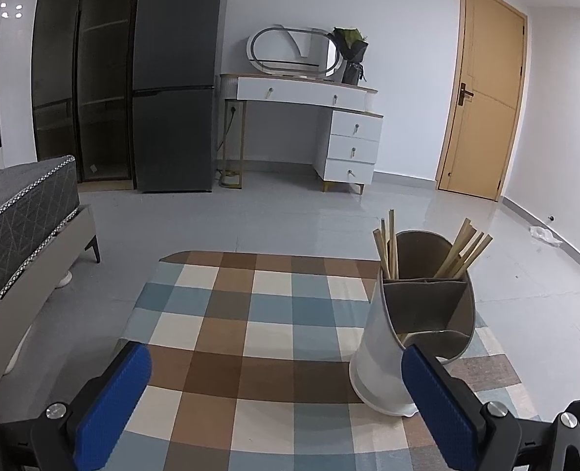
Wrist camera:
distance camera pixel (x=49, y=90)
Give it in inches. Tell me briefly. Looking through the camera, pixel (x=49, y=90) is about 51.4 in away.
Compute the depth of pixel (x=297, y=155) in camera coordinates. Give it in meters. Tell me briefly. From the viewpoint of this photo, pixel (x=297, y=155) is 2.261 m away.
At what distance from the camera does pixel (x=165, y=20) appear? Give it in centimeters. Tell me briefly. In this image, the depth of pixel (x=165, y=20) is roughly 121.9 cm.
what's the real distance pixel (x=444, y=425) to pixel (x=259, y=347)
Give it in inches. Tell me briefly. The straight-line distance between pixel (x=444, y=425) and pixel (x=259, y=347) is 12.4 in.
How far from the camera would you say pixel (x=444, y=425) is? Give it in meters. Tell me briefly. Pixel (x=444, y=425) has a depth from the camera of 0.067 m.
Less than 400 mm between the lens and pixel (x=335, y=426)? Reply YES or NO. YES
